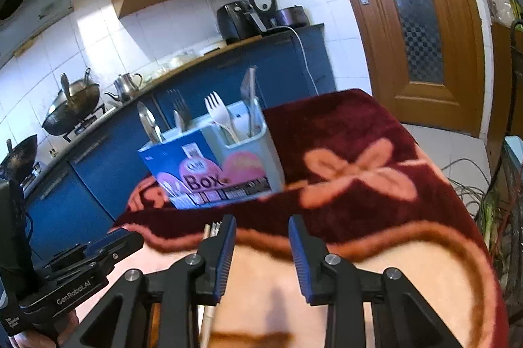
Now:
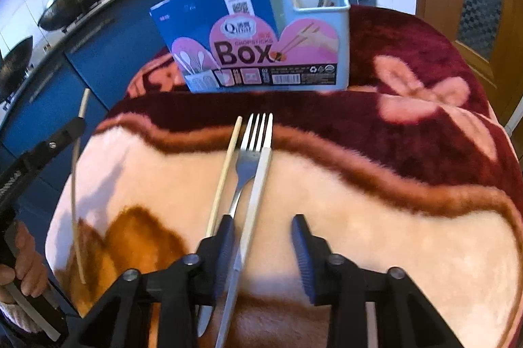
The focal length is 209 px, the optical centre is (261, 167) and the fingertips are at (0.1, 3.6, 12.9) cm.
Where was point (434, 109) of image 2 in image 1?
[349, 183]
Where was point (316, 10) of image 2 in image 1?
[241, 144]
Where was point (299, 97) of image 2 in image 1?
[246, 205]
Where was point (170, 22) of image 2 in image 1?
[153, 162]
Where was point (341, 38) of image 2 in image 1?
[265, 158]
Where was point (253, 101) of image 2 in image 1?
[216, 212]
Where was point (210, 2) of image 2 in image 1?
[174, 150]
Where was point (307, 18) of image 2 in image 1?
[236, 152]
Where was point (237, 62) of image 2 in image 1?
[201, 188]
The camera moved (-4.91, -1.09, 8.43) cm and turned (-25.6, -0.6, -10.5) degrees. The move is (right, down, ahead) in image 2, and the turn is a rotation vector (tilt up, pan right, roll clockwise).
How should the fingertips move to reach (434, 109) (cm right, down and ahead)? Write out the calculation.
In image 1: (349, 183)
Lens distortion: too large to triangulate
Depth ~ 13.9 cm
Right of the camera ~ 16.2 cm
Down from the camera ~ -5.5 cm
Offset = (right, down, depth) - fingertips = (16.2, -5.5, 13.9) - (0.1, 3.6, 12.9) = (16.1, -9.1, 1.0) cm
Would the fingertips close on that exact spot? no
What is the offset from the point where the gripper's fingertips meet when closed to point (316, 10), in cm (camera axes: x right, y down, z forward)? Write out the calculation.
In image 1: (241, 144)
Lens distortion: too large to triangulate
Depth ~ 12.2 cm
Right of the camera ~ 4.2 cm
Down from the camera ~ -12.1 cm
Offset = (right, down, depth) - fingertips = (4.2, -12.1, 12.2) - (0.1, 3.6, 12.9) = (4.1, -15.7, -0.7) cm
Would the fingertips close on that exact spot? no
